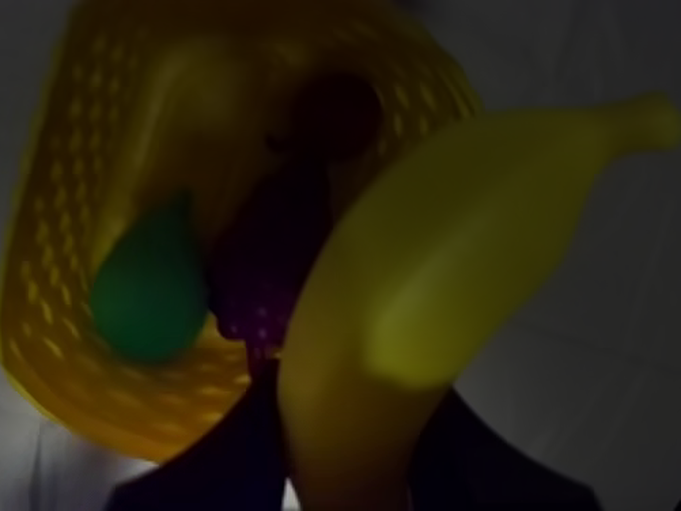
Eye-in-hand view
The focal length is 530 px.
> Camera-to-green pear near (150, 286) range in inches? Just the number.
9.7
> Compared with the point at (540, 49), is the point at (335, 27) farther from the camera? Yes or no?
no
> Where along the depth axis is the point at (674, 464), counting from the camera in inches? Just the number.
19.4
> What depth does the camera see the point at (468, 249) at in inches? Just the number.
3.0
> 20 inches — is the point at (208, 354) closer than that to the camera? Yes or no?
yes
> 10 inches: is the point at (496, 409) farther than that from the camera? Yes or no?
yes
